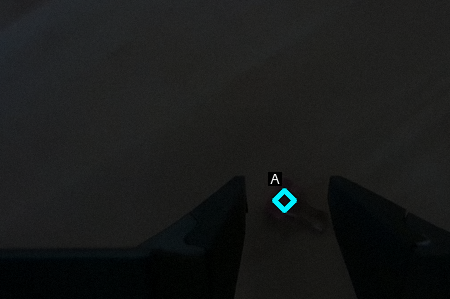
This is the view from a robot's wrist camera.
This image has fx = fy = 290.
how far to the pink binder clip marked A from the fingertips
About 0.3 inches

